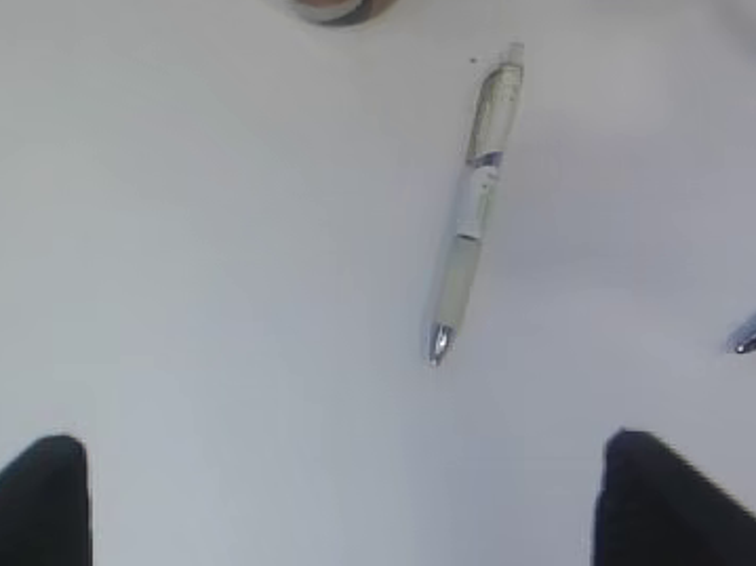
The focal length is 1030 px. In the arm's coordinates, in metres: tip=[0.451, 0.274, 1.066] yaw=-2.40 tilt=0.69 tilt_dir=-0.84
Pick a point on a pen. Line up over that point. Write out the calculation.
Pen: pixel (498, 102)
Where the gripper would land: (323, 554)
Offset right in the picture ≈ 0.073 m
Offset up in the picture ≈ 0.185 m
Picture right, in the arm's axes = (cos(yaw), sin(yaw)) = (cos(-2.40), sin(-2.40)) = (-0.737, -0.675)
Picture up, in the arm's axes = (-sin(yaw), cos(yaw)) = (0.675, -0.737)
Move = offset right × picture right + offset up × picture up = 0.073 × (-0.737, -0.675) + 0.185 × (0.675, -0.737) = (0.071, -0.186) m
Target = tip + move = (0.451, 0.274) + (0.071, -0.186) = (0.522, 0.088) m
Distance to move = √(0.071² + (-0.186)²) = 0.199 m
Lined up before moving (within 0.02 m)? 0.199 ≥ 0.02, so no
